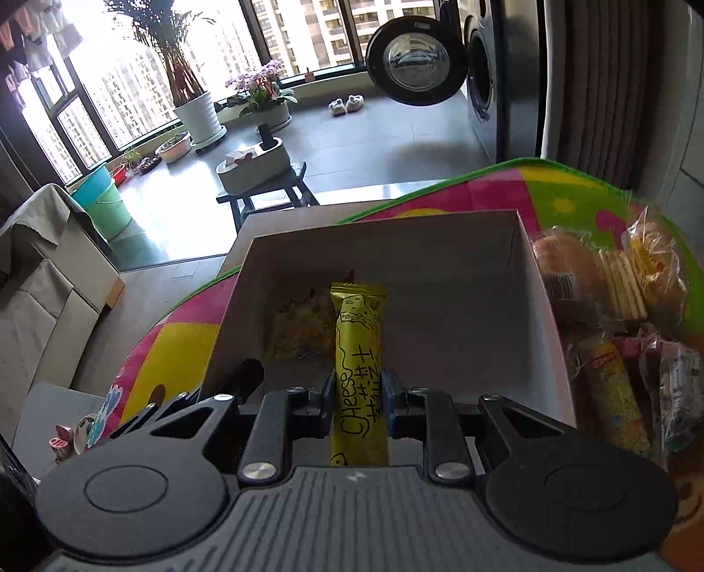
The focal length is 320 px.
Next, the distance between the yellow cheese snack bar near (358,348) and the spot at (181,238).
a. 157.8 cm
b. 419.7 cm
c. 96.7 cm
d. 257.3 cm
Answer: a.
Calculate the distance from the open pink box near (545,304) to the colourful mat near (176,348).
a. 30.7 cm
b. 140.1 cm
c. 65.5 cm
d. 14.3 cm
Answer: a.
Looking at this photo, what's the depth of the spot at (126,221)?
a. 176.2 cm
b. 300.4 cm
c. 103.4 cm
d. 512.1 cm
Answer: a.
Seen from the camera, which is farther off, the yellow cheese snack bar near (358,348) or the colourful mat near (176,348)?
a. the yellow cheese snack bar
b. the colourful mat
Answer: b.
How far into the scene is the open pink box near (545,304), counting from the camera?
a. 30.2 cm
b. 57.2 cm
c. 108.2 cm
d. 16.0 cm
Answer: d.
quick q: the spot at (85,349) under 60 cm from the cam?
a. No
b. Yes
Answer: a.
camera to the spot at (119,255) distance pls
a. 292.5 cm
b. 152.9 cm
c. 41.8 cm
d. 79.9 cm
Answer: b.
